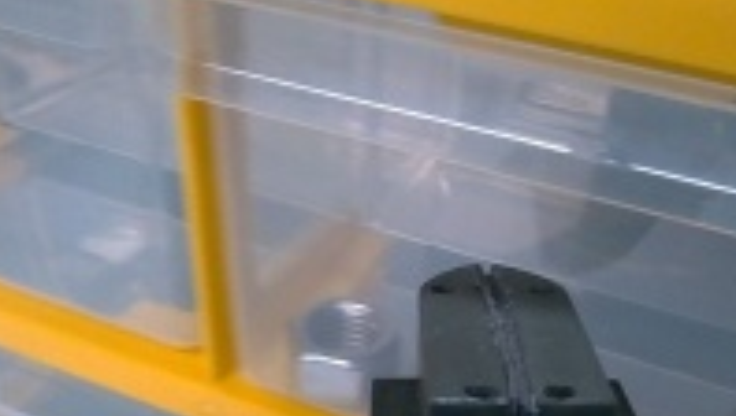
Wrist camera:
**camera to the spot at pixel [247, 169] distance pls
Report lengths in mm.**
137

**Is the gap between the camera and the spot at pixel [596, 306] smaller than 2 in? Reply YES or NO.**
NO.

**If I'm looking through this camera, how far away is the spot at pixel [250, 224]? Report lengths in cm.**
14.3

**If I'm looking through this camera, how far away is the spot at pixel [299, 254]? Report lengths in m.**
0.139

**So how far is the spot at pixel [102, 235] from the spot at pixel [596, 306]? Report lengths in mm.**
102

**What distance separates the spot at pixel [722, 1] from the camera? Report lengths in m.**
0.089

